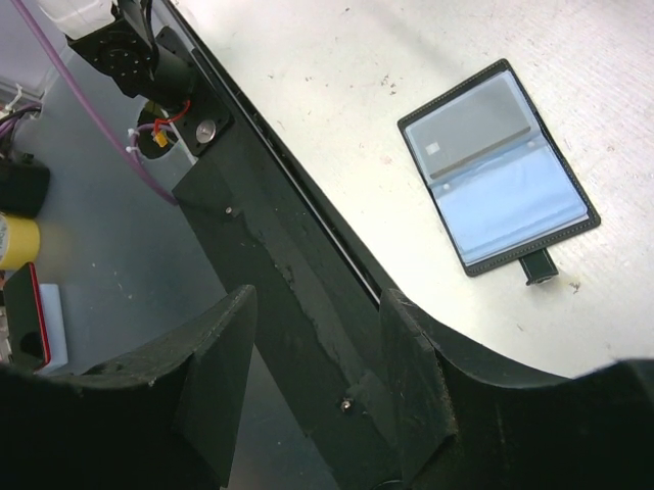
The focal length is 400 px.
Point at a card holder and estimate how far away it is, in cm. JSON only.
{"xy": [509, 198], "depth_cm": 31.7}
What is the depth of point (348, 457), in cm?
36.2
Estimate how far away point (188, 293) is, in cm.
47.7
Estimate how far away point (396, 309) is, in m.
0.12
